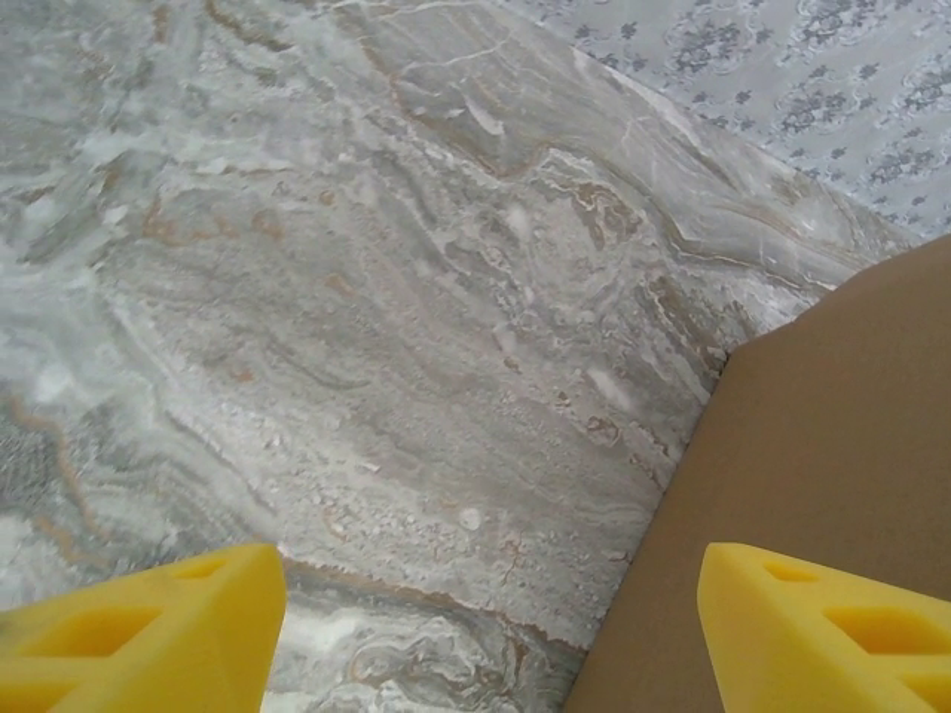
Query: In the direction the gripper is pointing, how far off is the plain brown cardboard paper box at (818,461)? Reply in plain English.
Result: Approx. 131 mm.
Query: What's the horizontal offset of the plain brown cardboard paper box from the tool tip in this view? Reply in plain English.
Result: Best guess: 136 mm to the right.
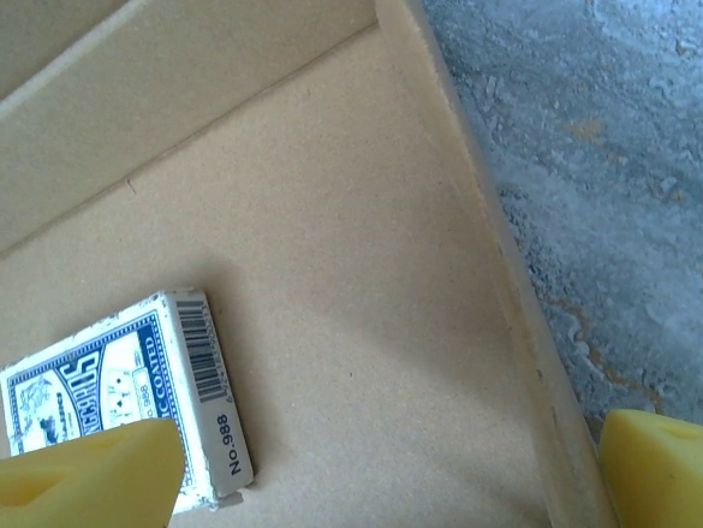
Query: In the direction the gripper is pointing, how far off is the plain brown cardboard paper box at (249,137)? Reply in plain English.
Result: Approx. 97 mm.
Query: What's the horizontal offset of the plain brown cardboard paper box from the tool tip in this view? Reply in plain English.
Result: Best guess: 48 mm to the left.
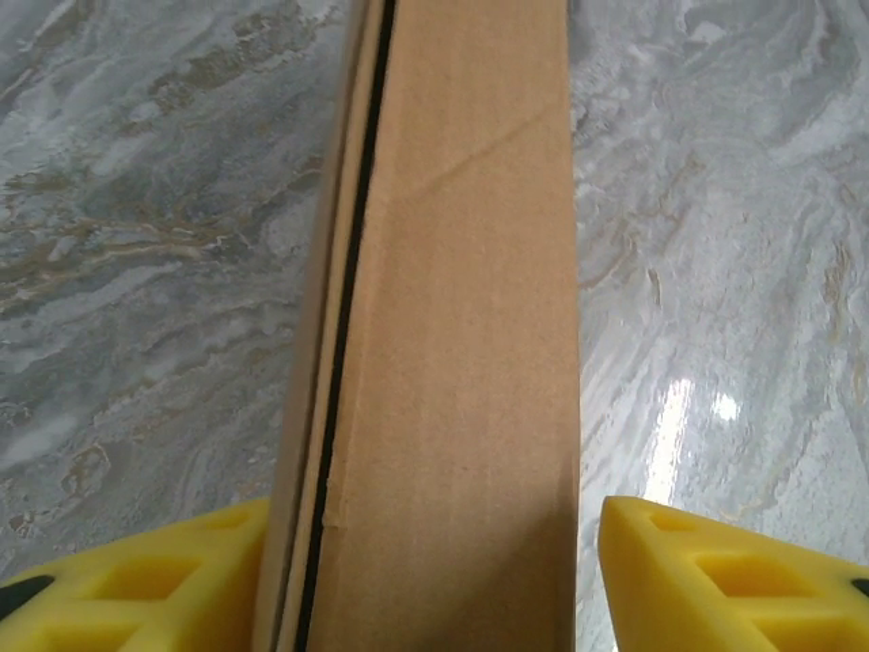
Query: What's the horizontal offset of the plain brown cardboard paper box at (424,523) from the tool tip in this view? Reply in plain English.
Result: Best guess: 4 mm to the left.
